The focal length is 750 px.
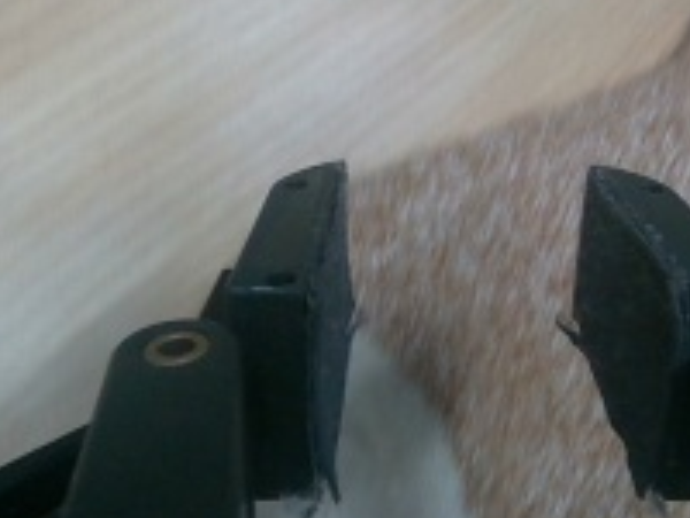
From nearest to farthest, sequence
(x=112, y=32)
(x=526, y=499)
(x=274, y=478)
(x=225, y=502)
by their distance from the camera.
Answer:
1. (x=225, y=502)
2. (x=274, y=478)
3. (x=526, y=499)
4. (x=112, y=32)

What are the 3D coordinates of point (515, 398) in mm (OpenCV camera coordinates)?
(36, 29, 157)

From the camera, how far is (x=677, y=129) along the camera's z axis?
0.612ft

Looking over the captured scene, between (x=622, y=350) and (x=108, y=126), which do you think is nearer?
(x=622, y=350)

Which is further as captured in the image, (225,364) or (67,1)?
(67,1)

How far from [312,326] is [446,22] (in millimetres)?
133

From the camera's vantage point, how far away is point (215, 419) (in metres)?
0.065

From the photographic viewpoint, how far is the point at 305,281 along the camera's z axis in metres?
0.078

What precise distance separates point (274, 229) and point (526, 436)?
0.293ft

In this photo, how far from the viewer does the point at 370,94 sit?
17.8 cm

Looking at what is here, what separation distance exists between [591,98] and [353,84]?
0.203 ft

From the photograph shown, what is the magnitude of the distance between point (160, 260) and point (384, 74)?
70 millimetres

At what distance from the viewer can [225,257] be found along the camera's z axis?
6.29 inches

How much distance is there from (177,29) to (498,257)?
0.304ft

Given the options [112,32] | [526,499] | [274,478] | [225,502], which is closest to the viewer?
[225,502]

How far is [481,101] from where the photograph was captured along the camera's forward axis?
0.597 feet

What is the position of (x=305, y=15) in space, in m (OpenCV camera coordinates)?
(-0.010, -0.061, 0.184)

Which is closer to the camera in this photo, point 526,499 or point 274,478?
point 274,478

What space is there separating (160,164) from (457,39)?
0.080 m

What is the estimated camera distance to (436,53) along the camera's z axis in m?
0.185

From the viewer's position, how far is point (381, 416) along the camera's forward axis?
153 mm

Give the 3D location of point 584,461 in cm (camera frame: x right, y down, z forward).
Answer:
(5.0, 4.1, 15.4)

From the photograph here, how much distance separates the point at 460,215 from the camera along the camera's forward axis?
0.558 feet
